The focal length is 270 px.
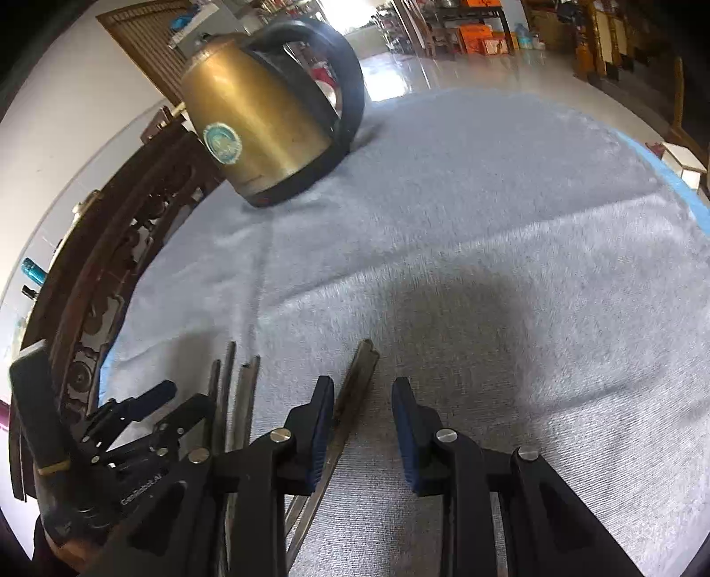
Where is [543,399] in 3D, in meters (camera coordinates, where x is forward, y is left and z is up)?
(0.103, -0.087, -0.041)

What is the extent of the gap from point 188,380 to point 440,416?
214 mm

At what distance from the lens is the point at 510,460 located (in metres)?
0.067

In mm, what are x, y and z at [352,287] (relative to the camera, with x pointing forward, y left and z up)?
(178, 5, 16)

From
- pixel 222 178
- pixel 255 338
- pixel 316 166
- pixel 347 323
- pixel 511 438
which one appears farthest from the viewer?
pixel 222 178

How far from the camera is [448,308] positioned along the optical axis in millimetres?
145

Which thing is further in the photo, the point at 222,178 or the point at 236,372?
the point at 222,178

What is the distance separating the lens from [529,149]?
0.570 ft

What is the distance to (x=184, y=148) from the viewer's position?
535mm

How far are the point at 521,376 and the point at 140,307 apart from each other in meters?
0.504

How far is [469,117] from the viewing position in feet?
0.747

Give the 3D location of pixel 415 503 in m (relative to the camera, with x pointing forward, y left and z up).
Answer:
(0.105, -0.026, -0.091)

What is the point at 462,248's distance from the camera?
158 millimetres

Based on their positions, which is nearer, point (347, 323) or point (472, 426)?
point (472, 426)

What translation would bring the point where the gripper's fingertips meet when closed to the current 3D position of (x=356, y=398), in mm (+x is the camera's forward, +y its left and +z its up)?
(13, 3, -10)

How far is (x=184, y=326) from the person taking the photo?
25.0 cm

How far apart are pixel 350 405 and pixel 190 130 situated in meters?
0.857

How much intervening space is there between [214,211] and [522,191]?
1.343 ft

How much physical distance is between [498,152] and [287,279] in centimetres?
21.3

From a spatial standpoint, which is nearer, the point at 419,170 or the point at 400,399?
the point at 400,399

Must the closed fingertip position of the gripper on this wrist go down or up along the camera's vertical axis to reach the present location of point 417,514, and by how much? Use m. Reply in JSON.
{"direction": "down", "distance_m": 0.059}

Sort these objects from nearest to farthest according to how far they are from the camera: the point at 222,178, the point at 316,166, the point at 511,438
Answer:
1. the point at 511,438
2. the point at 316,166
3. the point at 222,178

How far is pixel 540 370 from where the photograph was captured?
10.9 centimetres

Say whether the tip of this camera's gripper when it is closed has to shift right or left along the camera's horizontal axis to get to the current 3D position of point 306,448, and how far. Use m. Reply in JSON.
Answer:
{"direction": "left", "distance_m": 0.017}

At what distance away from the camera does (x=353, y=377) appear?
0.148 meters

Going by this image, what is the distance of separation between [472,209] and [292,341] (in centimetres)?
15.4

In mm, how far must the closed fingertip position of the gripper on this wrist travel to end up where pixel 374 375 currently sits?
17
